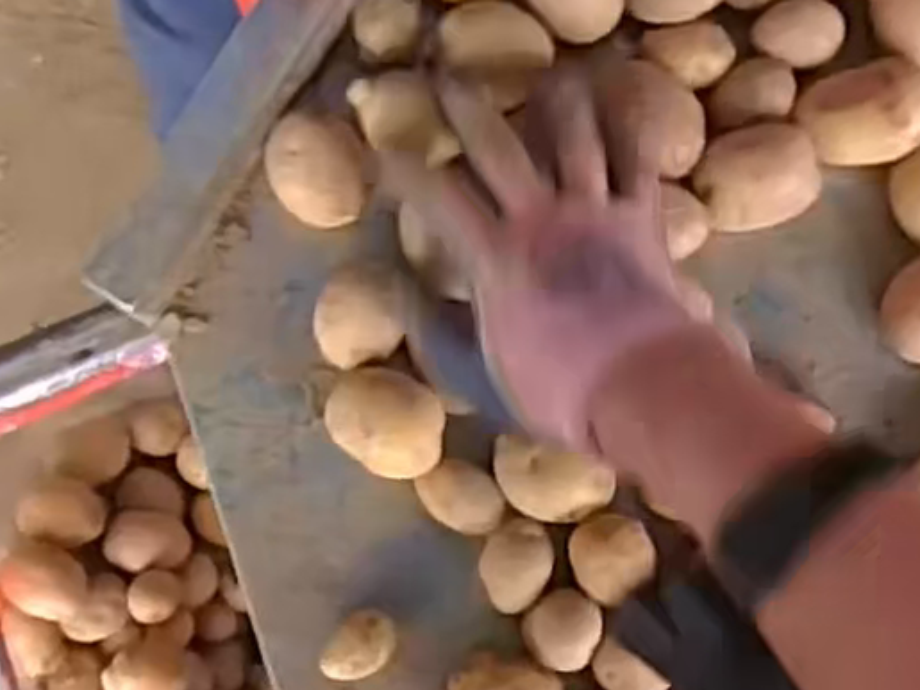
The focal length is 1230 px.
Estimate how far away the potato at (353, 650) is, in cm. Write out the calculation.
Edges: (322, 650), (396, 649)
Physical span ~ 3.2 cm
Span in the image = sqrt((396 - 322)**2 + (650 - 649)**2) = 74 px
Distance = focal length * physical span / span in the image = 1230 * 3.2 / 74 = 53.2 cm
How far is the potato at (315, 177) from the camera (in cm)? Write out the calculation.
Edges: (315, 113), (315, 228)
Physical span ~ 5.0 cm
Span in the image = 228 - 113 = 115 px
Distance = focal length * physical span / span in the image = 1230 * 5.0 / 115 = 53.5 cm
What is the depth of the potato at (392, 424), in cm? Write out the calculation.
Edges: (323, 418), (446, 418)
Physical span ~ 5.3 cm
Span in the image = 446 - 323 = 123 px
Distance = focal length * physical span / span in the image = 1230 * 5.3 / 123 = 53.0 cm
